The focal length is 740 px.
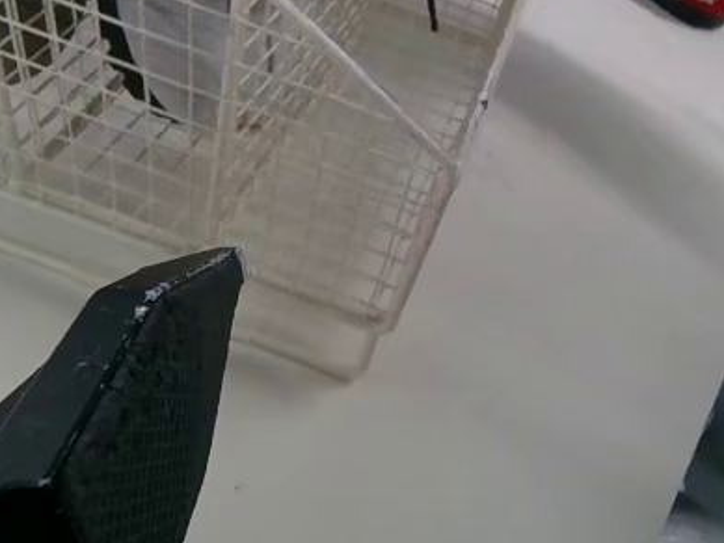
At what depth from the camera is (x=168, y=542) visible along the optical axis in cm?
7.8

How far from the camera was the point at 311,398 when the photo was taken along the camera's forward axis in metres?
0.273

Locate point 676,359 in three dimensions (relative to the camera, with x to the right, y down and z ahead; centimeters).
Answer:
(13.9, 3.9, 31.8)

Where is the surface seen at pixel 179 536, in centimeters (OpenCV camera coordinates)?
(-1.9, 2.8, 8.1)

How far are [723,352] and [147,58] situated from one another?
270 mm

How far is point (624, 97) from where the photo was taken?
435mm

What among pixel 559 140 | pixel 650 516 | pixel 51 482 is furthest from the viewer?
pixel 559 140

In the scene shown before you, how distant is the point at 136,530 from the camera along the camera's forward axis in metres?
0.072

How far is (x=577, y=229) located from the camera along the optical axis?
1.167 ft

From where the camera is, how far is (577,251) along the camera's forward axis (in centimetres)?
34.7

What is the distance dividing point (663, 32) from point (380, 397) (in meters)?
0.374

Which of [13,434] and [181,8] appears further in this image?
[181,8]

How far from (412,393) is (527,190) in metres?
0.137

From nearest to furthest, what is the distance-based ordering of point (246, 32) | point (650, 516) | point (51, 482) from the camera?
point (51, 482) → point (246, 32) → point (650, 516)

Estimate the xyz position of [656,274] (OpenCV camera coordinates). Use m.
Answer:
(0.143, 0.001, 0.348)

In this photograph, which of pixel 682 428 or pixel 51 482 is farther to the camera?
pixel 682 428

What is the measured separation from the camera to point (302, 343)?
286 millimetres

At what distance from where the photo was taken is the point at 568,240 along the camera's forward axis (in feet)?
1.147

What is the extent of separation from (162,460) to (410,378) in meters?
0.213

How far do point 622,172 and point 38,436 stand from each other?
0.374 meters

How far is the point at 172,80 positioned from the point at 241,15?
0.048m

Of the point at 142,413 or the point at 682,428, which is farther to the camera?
the point at 682,428

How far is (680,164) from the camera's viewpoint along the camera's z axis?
0.405 meters
